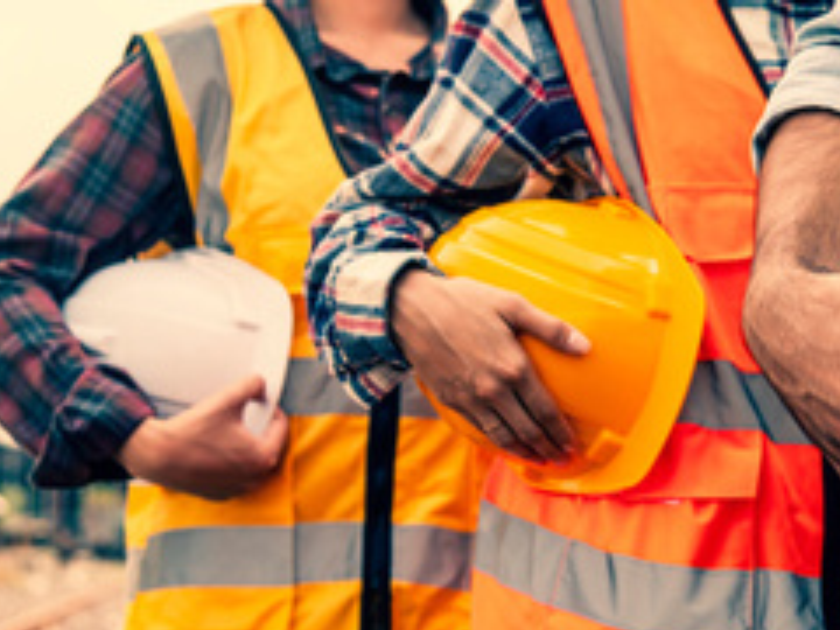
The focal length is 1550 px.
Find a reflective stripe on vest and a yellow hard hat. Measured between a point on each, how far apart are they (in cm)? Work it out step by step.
Reflective stripe on vest: at (719, 596), depth ≈ 117.6 cm
Yellow hard hat: at (607, 309), depth ≈ 119.9 cm
Offset across the image ≈ 23.4 cm
Depth offset = 119.9 - 117.6 = 2.3 cm
Total distance = sqrt(offset across the image^2 + depth offset^2) = sqrt(23.4^2 + 2.3^2) = 23.5 cm
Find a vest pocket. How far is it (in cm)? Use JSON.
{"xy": [663, 582], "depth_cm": 119.4}
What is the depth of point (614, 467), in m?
1.24
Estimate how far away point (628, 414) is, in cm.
121.7
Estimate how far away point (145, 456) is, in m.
1.75
